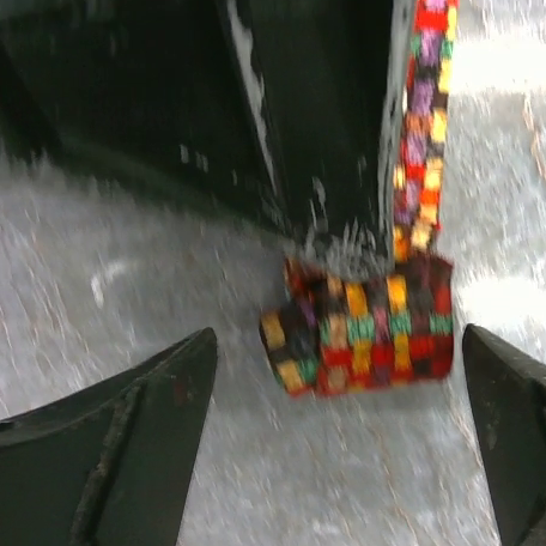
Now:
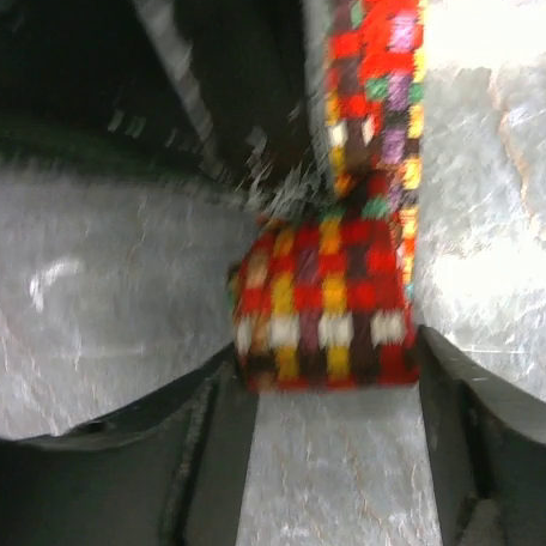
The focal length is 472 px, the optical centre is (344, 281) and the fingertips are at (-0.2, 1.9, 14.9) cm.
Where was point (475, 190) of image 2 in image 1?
[509, 204]
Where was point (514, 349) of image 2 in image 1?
[541, 353]
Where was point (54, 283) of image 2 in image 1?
[115, 279]
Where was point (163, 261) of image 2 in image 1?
[217, 261]
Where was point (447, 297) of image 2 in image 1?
[480, 302]
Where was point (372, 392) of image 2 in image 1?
[406, 391]
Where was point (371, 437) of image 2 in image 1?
[403, 436]
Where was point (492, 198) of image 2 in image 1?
[524, 211]
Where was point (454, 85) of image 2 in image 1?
[492, 108]
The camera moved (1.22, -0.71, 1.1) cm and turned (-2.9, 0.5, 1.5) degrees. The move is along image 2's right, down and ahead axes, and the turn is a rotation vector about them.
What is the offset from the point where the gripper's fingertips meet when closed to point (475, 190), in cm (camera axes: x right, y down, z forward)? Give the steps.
Same point in image 1: (509, 204)
Lens distortion: small
Without the rotation = (509, 204) rotated by (2.9, -0.5, -1.5) degrees = (504, 175)
Parallax in x = 504 - 475 = 29 px
Pixels from centre = 504 - 344 = 160 px
Depth = (focal length * move right - pixels from centre * move ahead) / parallax = (472 * 1.22 - 160 * 1.1) / 29 = (575.84 - 176) / 29 = 399.84 / 29 = 13.8 cm
Right of the camera = (x - centre x) * depth / focal length = (475 - 344) * 13.8 / 472 = 3.8 cm
Down from the camera = (y - centre y) * depth / focal length = (190 - 281) * 13.8 / 472 = -2.7 cm
Offset = (right, down, depth) - fingertips = (3.8, -2.7, 13.8) - (-0.2, 1.9, 14.9) = (4.0, -4.6, -1.1) cm
Between the fingers? no
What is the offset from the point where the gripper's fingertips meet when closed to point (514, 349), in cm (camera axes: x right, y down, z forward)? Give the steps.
Same point in image 1: (541, 353)
Lens distortion: small
Without the rotation = (541, 353) rotated by (2.9, -0.5, -1.5) degrees = (536, 323)
Parallax in y = 323 - 349 = -26 px
Pixels from centre = 323 - 281 = 42 px
Depth = (focal length * move down - pixels from centre * move ahead) / parallax = (472 * (-0.71) - 42 * 1.1) / (-26) = (-335.12 - 46.2) / (-26) = -381.32 / (-26) = 14.7 cm
Right of the camera = (x - centre x) * depth / focal length = (514 - 344) * 14.7 / 472 = 5.3 cm
Down from the camera = (y - centre y) * depth / focal length = (349 - 281) * 14.7 / 472 = 2.1 cm
Offset = (right, down, depth) - fingertips = (5.3, 2.1, 14.7) - (-0.2, 1.9, 14.9) = (5.5, 0.2, -0.2) cm
Between the fingers? no
